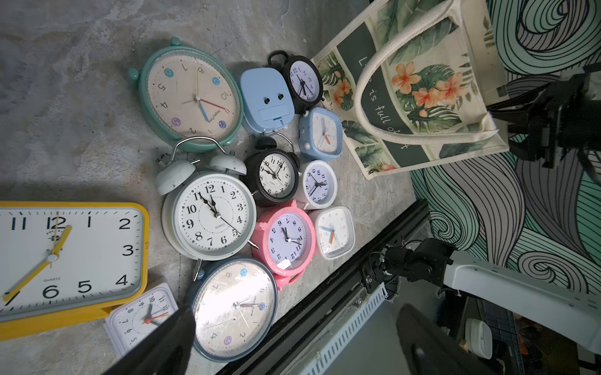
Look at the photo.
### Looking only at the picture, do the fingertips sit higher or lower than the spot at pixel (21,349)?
higher

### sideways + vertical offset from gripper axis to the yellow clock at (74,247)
left: 21.5cm / down: 4.9cm

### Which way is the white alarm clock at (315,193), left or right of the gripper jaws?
right

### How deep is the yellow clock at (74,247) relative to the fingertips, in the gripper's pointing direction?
around 9.6cm

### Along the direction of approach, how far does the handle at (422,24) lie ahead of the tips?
around 26.7cm

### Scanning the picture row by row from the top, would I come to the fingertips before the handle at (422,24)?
no

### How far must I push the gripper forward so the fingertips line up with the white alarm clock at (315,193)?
around 29.1cm

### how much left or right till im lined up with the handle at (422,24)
right: 16.1cm

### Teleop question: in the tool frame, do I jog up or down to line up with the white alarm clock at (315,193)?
down

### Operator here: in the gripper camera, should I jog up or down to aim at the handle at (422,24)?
up

